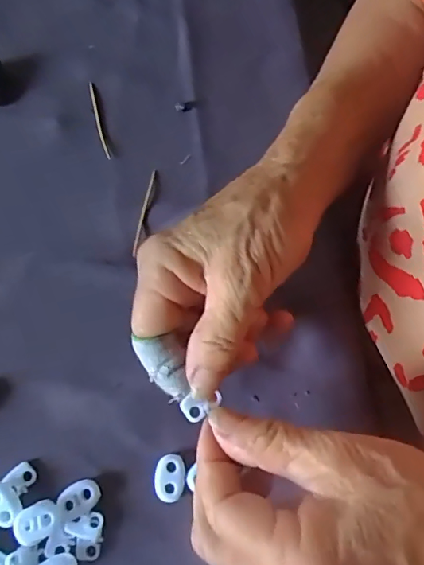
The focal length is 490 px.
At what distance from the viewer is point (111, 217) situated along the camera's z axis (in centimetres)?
30.1

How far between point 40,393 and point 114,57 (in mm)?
228

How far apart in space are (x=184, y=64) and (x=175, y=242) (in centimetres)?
17.5

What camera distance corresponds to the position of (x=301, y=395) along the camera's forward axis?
283 mm

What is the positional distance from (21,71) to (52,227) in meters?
0.118

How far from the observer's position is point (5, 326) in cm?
28.4

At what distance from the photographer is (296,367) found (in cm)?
28.5

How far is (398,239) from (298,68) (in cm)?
15.9

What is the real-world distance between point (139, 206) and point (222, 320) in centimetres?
12.4

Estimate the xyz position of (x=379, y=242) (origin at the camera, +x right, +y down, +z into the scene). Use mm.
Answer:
(91, -22, 261)

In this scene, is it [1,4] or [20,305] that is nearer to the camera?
[20,305]

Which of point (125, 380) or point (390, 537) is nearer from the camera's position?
point (390, 537)

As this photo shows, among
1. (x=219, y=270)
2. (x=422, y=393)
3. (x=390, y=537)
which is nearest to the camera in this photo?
(x=390, y=537)

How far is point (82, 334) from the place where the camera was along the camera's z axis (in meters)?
0.282

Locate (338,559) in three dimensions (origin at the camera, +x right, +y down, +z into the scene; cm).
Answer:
(4.4, 9.5, 17.4)

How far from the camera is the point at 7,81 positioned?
0.319 metres

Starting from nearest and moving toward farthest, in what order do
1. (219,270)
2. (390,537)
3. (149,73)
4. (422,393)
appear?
1. (390,537)
2. (219,270)
3. (422,393)
4. (149,73)

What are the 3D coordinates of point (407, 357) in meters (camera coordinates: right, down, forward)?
(0.107, 0.041, 0.267)

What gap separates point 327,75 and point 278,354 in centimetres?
15.9

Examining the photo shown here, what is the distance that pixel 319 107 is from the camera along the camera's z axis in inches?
9.54

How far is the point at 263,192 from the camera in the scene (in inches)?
8.50

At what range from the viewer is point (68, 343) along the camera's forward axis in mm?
281
